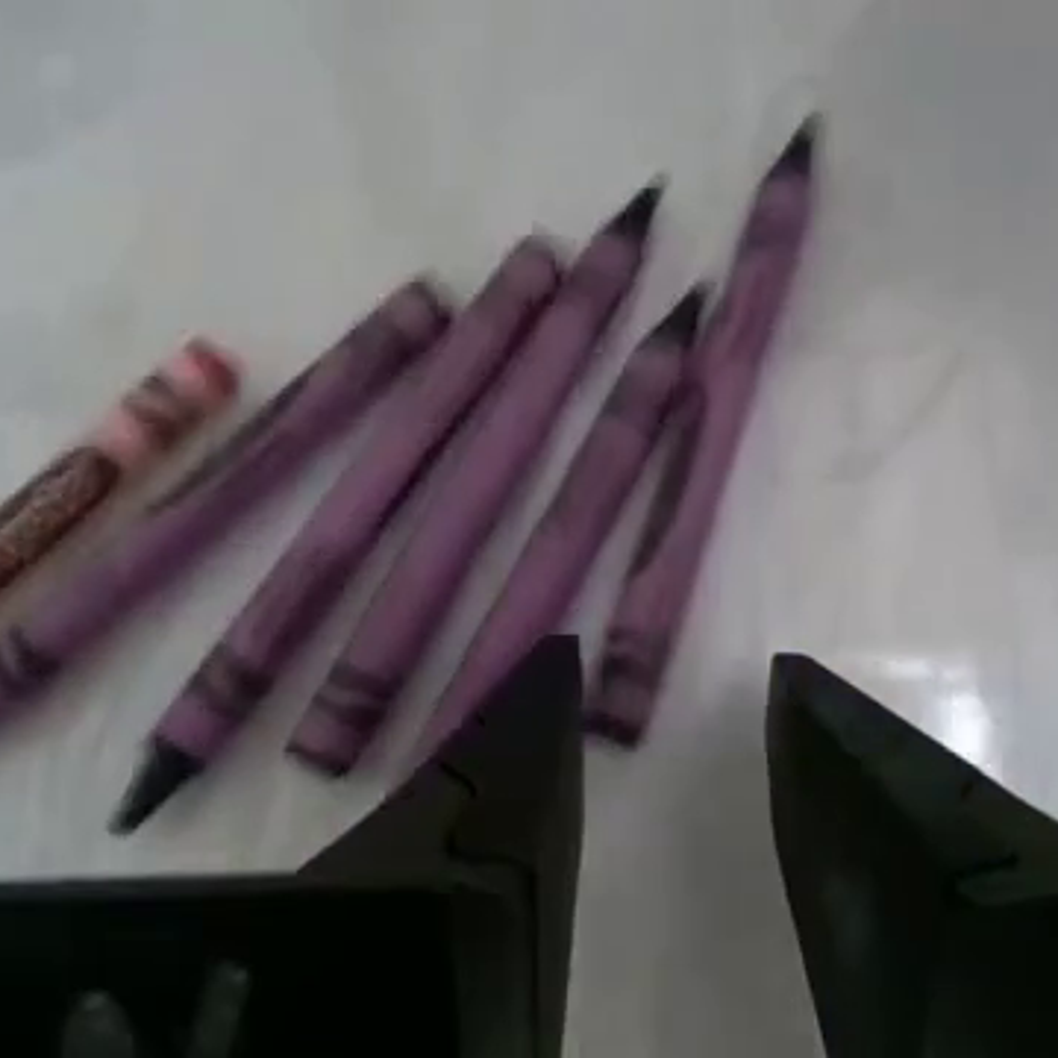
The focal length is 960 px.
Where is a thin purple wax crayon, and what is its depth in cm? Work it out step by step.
Position in the image: (509, 427)
Endpoints: (318, 765), (644, 190)
Span in the image = √((644 - 318)² + (765 - 190)²) = 661 px
Actual span ≈ 10.0 cm
Depth = focal length · actual span / span in the image = 960 · 10.0 / 661 = 14.5 cm
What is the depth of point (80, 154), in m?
0.165
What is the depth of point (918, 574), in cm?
14.1
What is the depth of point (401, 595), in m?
0.132
